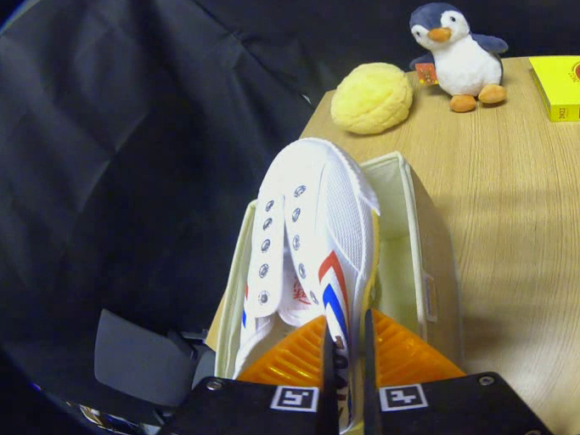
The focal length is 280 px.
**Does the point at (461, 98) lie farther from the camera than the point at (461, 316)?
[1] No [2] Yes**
[2] Yes

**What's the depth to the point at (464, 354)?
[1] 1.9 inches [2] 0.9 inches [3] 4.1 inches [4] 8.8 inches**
[4] 8.8 inches

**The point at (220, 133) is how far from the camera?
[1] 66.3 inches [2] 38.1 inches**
[2] 38.1 inches

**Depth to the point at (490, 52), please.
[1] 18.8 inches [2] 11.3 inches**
[2] 11.3 inches

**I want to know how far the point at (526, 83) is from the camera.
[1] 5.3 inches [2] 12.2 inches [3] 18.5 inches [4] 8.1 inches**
[2] 12.2 inches

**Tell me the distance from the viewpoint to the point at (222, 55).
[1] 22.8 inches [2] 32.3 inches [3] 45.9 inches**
[2] 32.3 inches

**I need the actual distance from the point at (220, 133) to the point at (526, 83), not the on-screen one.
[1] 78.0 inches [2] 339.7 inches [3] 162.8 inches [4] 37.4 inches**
[4] 37.4 inches

